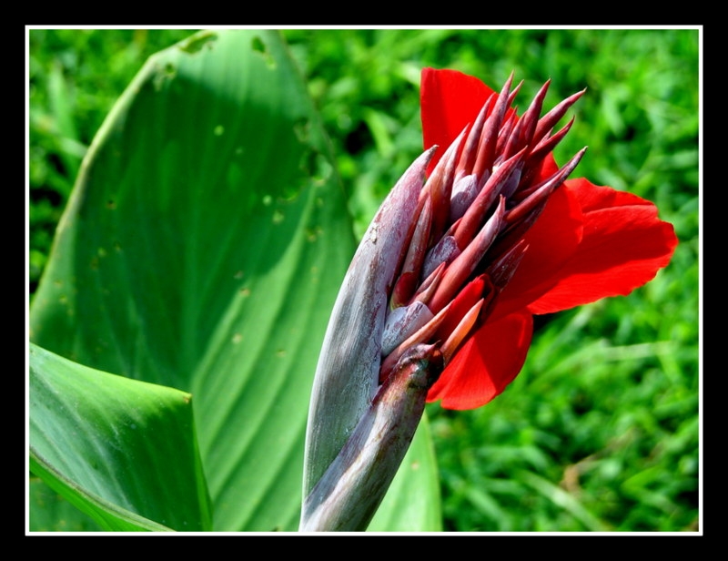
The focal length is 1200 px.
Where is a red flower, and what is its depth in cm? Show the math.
Position in the image: (532, 249)
Opposite edges: (508, 82), (516, 374)
Size in the image = √((516 − 508)² + (374 − 82)²) = 292 px
Physical size ≈ 9.3 cm
Distance from the camera = focal length × physical size / size in the image = 1200 × 9.3 / 292 = 38.2 cm
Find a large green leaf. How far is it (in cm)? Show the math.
Position in the image: (216, 267)
Opposite edges: (168, 52), (274, 529)
Size in the image = √((274 − 168)² + (529 − 52)²) = 489 px
Physical size ≈ 22.8 cm
Distance from the camera = focal length × physical size / size in the image = 1200 × 22.8 / 489 = 56.0 cm
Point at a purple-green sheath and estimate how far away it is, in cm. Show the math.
Position in the image: (360, 327)
Opposite edges: (306, 494), (429, 149)
Size in the image = √((429 − 306)² + (494 − 149)²) = 366 px
Physical size ≈ 10.8 cm
Distance from the camera = focal length × physical size / size in the image = 1200 × 10.8 / 366 = 35.4 cm
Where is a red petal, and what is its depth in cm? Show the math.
Position in the image: (611, 249)
Opposite edges: (549, 312), (649, 201)
Size in the image = √((649 − 549)² + (312 − 201)²) = 149 px
Physical size ≈ 4.8 cm
Distance from the camera = focal length × physical size / size in the image = 1200 × 4.8 / 149 = 38.7 cm
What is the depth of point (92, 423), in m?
0.44
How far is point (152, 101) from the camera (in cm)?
55.6
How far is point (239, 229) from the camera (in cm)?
56.9
